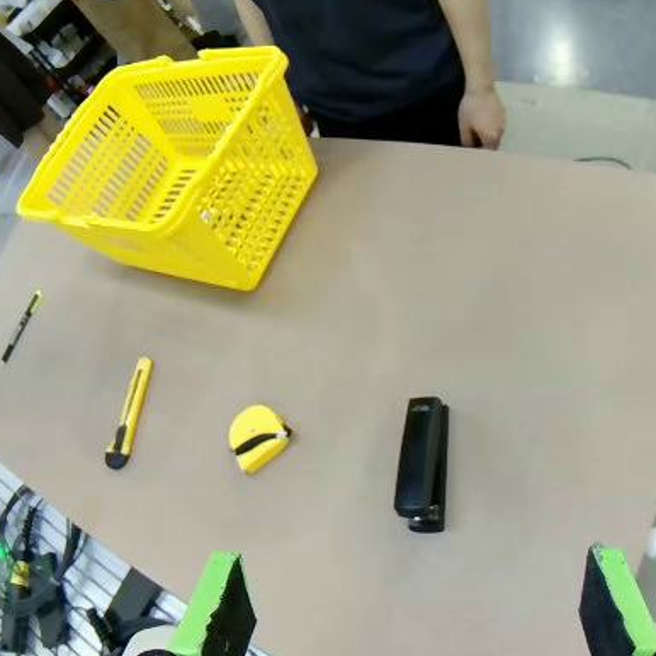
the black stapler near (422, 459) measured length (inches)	4.6
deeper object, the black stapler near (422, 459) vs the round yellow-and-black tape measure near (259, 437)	round yellow-and-black tape measure
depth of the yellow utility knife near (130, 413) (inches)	27.6
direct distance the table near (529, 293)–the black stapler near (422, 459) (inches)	8.0
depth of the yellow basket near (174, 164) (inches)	33.8
